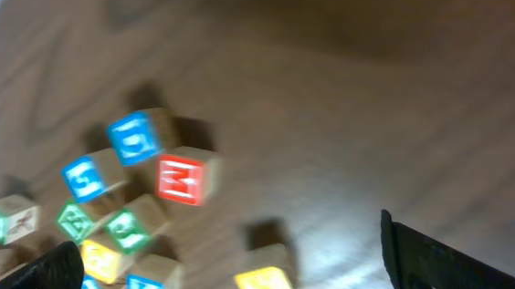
> Does the left side of the frame lie nearer to the blue-faced cube at (141, 135) than the right side does?
yes
> If the photo were rotated 180 degrees, which side of the yellow cube at (263, 283) would the blue-faced cube at (141, 135) be on, left or right?
right
